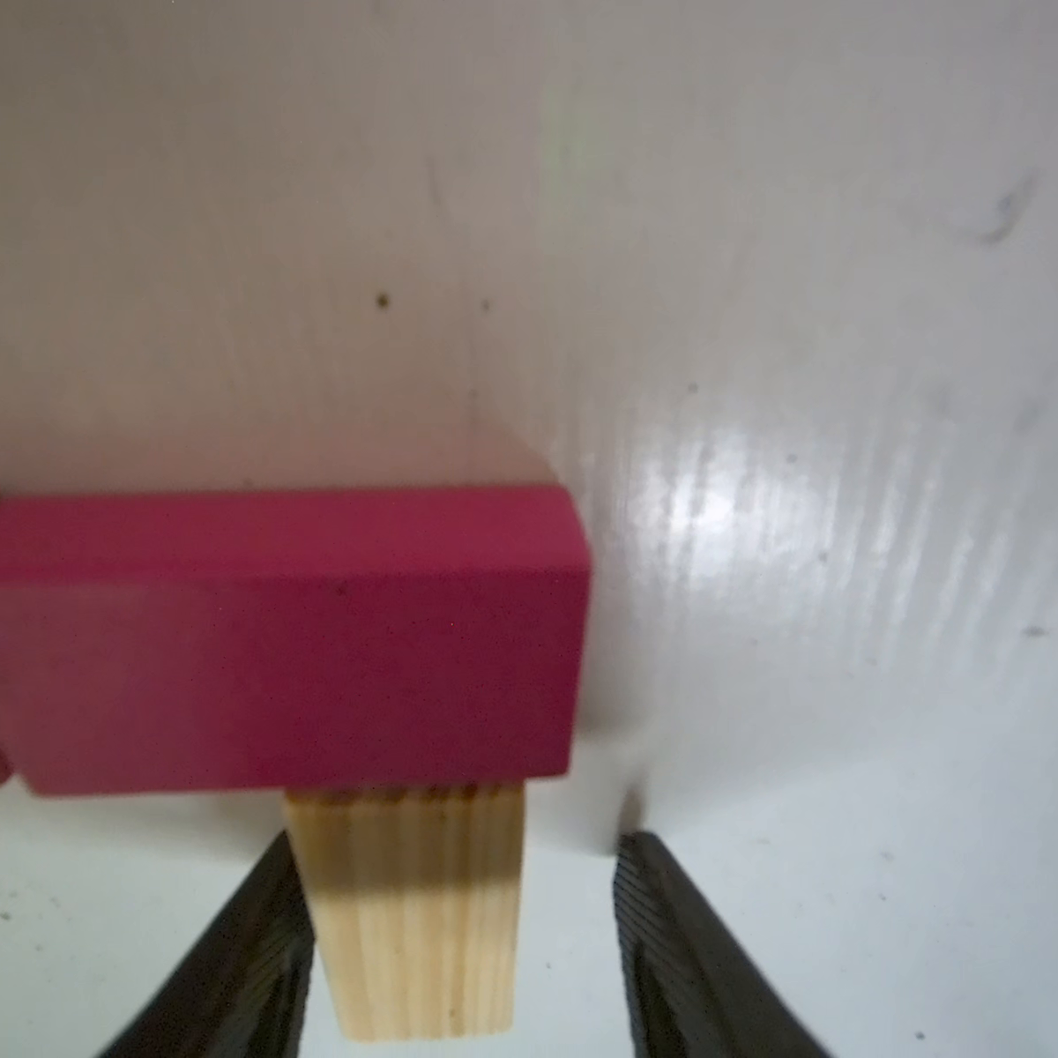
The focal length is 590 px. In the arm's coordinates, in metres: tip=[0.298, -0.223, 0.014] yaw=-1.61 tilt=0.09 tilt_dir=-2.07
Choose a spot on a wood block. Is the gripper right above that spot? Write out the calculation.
Wood block: pixel (406, 857)
Spot straight below the gripper: (471, 861)
Offset right in the image ~ -0.010 m
Offset up in the image ~ 0.022 m
Image right, in the arm's axes = (cos(yaw), sin(yaw)) = (cos(-1.61), sin(-1.61)) = (-0.039, -0.999)
Image up, in the arm's axes = (-sin(yaw), cos(yaw)) = (0.999, -0.039)
Move = offset right * image right + offset up * image up = -0.010 * (-0.039, -0.999) + 0.022 * (0.999, -0.039) = (0.022, 0.009) m
Target = tip + move = (0.298, -0.223) + (0.022, 0.009) = (0.320, -0.214) m
Length of the move = sqrt(0.022**2 + 0.009**2) = 0.024 m
Lined up (within 0.02 m)? 0.024 >= 0.02, so no
